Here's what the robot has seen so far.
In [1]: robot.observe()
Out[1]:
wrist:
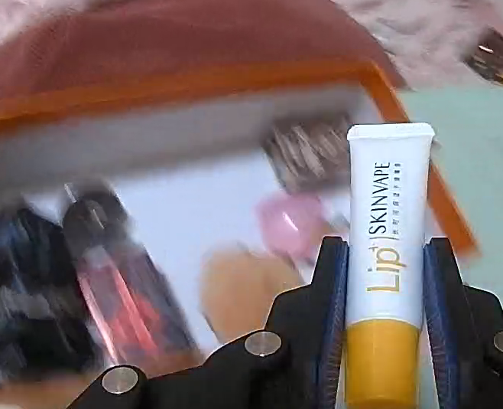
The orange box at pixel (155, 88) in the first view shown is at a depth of 242 mm.
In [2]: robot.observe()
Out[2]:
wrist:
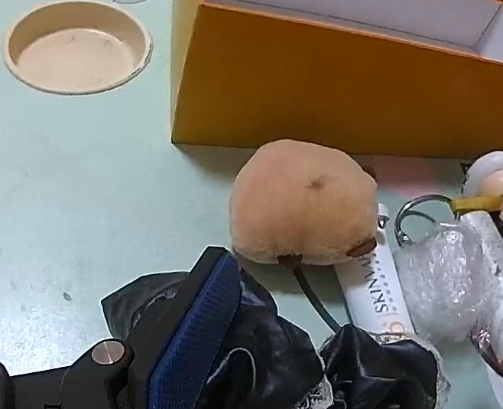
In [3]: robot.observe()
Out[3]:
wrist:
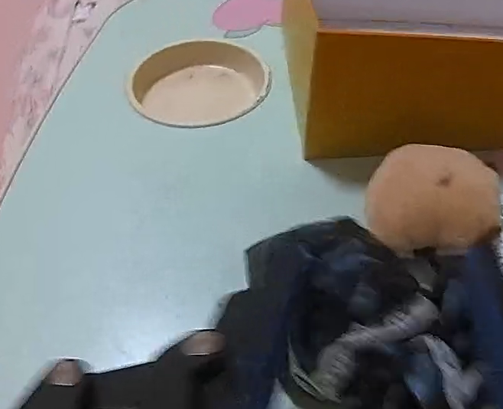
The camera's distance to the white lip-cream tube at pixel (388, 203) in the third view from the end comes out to 117 mm.
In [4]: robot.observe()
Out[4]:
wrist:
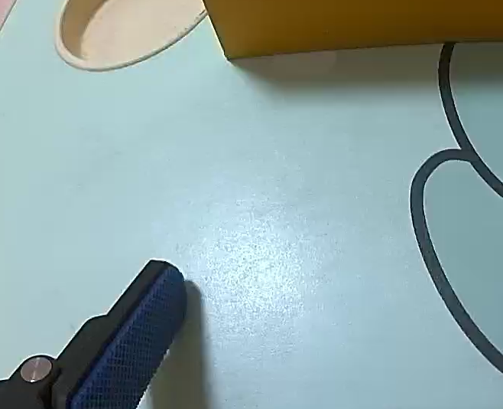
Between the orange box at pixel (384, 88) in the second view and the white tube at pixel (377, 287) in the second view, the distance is 91 mm.
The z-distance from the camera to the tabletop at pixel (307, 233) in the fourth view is 128 mm.
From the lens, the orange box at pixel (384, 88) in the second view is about 198 mm away.
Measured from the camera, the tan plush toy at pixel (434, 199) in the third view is 152 mm away.
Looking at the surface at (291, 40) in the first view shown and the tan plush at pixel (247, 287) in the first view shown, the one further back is the surface at (291, 40) in the first view shown.
